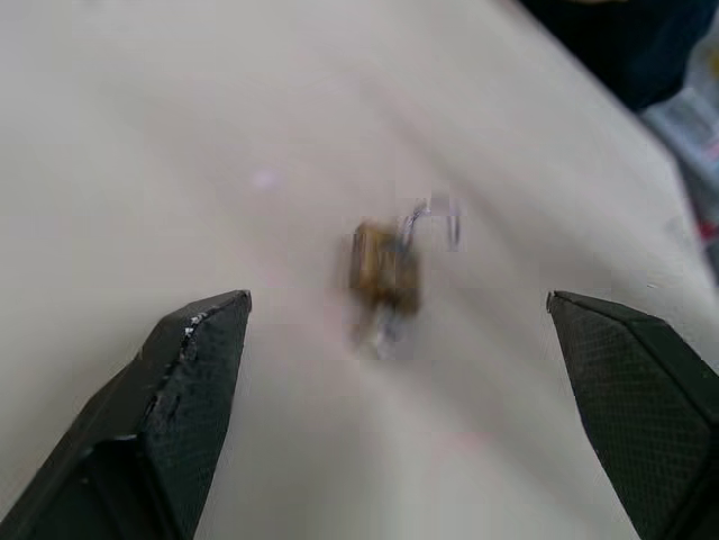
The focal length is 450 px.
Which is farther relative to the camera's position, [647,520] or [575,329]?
[575,329]

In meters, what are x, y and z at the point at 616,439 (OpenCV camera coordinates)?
(0.044, 0.029, 0.075)

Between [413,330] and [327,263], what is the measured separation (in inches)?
1.31

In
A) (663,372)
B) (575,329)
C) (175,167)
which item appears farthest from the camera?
(175,167)

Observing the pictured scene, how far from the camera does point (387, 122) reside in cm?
19.5

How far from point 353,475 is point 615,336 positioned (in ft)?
0.203

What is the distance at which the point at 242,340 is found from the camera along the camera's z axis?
0.308ft

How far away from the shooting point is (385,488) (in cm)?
10.3

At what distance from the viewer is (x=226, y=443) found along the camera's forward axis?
0.285 ft

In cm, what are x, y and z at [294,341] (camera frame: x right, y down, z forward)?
(-1.6, 1.7, 11.0)

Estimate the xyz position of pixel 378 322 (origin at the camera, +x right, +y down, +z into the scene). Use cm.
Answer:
(0.5, 1.5, 13.0)

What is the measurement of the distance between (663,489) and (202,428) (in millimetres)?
71

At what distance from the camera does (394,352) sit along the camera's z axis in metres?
0.127

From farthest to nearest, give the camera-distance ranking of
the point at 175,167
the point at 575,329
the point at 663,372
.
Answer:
the point at 175,167
the point at 575,329
the point at 663,372

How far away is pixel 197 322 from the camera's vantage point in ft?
0.244

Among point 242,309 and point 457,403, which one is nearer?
point 242,309

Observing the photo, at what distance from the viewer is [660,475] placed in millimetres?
64

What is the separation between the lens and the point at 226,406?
0.274 ft

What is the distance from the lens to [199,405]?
0.073m

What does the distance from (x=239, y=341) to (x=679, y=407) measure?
0.250ft

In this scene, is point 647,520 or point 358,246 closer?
point 647,520

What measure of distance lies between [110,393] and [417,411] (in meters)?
0.080

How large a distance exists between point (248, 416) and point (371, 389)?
0.035 metres
